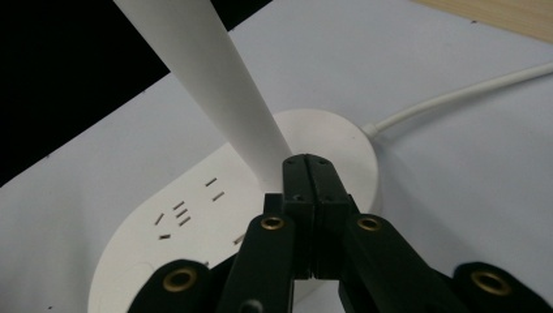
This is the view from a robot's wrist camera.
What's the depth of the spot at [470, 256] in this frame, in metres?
0.134 m
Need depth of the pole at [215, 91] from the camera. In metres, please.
0.094 m
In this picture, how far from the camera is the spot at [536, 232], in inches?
5.1 in
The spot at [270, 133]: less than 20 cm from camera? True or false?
true
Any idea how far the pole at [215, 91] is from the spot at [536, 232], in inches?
6.1 in
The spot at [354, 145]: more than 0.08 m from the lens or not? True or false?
true
